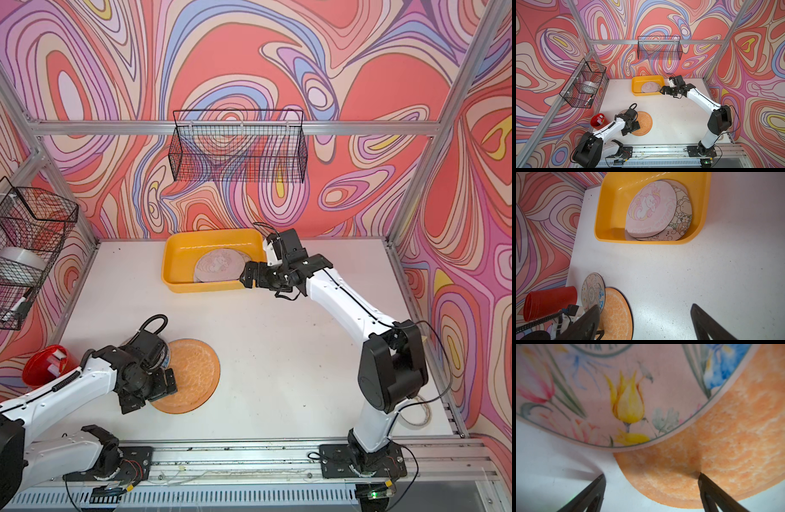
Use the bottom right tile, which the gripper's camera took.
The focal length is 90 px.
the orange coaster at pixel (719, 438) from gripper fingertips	0.074 m
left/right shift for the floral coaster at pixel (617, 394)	left by 0.021 m
